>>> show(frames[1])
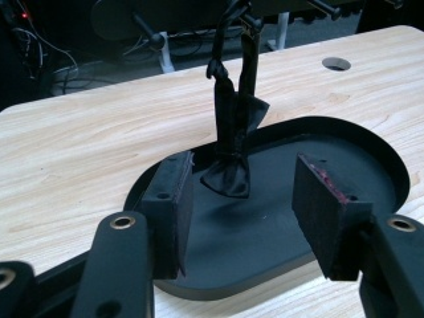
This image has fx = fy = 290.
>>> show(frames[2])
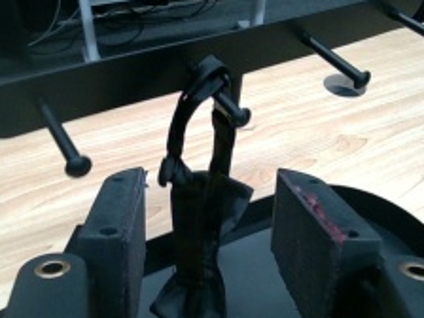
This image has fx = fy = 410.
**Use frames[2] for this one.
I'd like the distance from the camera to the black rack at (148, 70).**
~171 mm

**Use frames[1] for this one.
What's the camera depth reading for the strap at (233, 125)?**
~244 mm

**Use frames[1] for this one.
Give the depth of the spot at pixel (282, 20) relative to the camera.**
~1675 mm

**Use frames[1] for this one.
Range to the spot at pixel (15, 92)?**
~1321 mm

